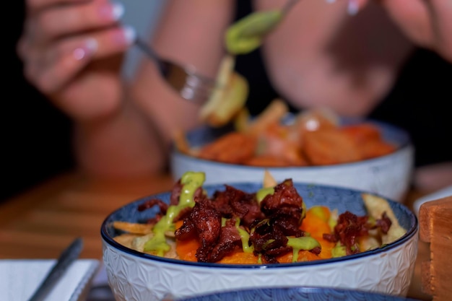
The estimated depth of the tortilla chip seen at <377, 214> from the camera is 0.42 m.
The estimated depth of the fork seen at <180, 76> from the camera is 0.67 m.
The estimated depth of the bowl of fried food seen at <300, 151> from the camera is 0.58 m.
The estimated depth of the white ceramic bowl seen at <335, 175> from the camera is 0.51 m.
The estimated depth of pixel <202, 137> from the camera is 0.66 m.
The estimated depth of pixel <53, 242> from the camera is 0.57 m.
